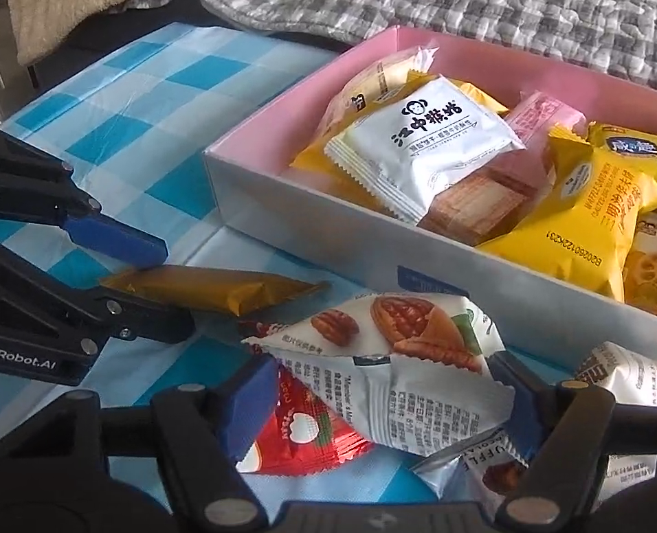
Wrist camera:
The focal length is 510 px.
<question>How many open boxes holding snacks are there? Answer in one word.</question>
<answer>One</answer>
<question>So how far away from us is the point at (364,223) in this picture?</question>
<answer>203 mm</answer>
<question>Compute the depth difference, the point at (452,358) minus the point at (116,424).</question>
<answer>51 mm</answer>
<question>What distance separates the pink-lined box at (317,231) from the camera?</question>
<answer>226 mm</answer>
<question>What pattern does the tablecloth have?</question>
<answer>It has a blue and white checked pattern.</answer>
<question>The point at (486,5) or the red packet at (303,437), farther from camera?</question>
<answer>The point at (486,5)</answer>
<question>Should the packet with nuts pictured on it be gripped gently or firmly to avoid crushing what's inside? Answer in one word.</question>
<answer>Gently</answer>
